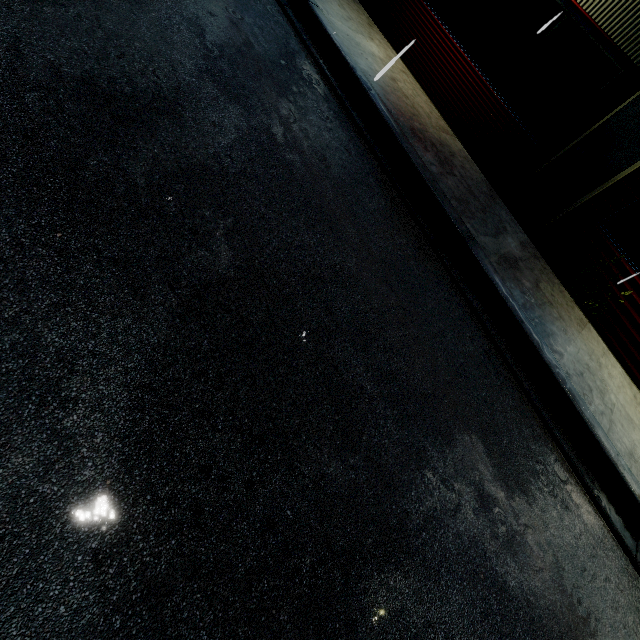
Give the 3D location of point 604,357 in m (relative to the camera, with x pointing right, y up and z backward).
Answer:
(4.81, -0.63, -5.41)

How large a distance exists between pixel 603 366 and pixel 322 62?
668 cm

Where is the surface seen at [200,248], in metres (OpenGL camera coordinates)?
(-0.87, 0.52, -2.32)

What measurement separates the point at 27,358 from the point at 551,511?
14.2ft

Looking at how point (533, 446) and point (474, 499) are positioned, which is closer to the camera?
point (474, 499)

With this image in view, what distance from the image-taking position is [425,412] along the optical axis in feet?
9.21

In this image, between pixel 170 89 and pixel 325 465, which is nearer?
pixel 325 465

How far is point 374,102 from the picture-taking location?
4992 mm

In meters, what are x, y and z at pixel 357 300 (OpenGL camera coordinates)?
(0.35, 0.18, -3.01)

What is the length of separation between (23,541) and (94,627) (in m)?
0.43

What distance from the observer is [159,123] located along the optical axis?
2.67 meters

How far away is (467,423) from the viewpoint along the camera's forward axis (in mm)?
3055

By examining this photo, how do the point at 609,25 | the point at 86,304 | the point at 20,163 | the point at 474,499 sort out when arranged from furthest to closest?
the point at 609,25 → the point at 474,499 → the point at 20,163 → the point at 86,304

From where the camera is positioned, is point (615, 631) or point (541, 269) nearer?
point (615, 631)

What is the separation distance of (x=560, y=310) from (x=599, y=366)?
1021 millimetres

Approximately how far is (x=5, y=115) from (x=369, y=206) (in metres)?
3.24

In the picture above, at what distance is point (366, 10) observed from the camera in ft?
27.3

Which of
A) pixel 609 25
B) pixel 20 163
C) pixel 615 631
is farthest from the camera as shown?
pixel 609 25

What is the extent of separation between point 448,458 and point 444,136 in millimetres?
6218

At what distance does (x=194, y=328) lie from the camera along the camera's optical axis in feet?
6.62

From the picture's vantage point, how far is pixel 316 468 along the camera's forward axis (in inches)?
79.9

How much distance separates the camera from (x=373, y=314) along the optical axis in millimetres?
3041

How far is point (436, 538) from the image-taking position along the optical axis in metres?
2.27
